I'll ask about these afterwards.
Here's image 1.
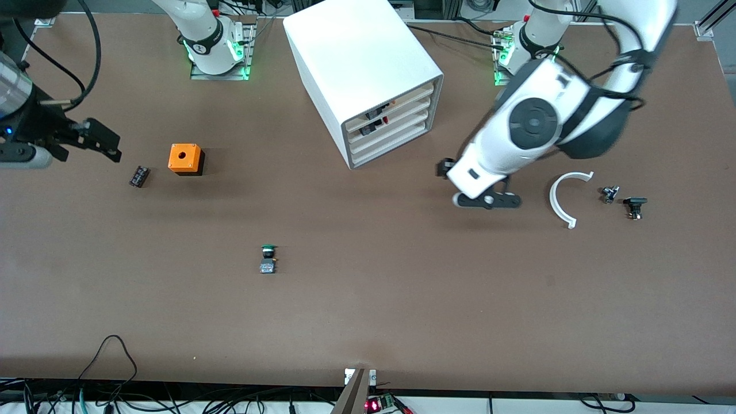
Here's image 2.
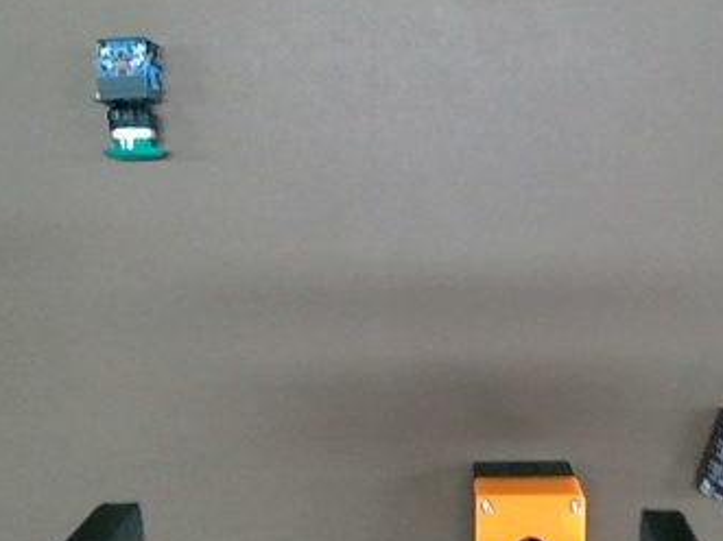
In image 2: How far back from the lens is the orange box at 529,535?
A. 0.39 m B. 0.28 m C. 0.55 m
C
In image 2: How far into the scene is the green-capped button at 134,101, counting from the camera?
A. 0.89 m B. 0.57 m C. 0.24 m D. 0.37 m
B
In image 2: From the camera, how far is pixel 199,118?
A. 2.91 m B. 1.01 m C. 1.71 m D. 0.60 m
D
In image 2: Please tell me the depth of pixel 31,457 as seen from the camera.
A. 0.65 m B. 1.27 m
A
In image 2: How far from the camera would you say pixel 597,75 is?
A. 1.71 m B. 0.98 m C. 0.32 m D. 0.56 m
D
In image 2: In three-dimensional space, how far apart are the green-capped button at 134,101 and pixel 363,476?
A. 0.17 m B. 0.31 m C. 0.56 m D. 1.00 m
B
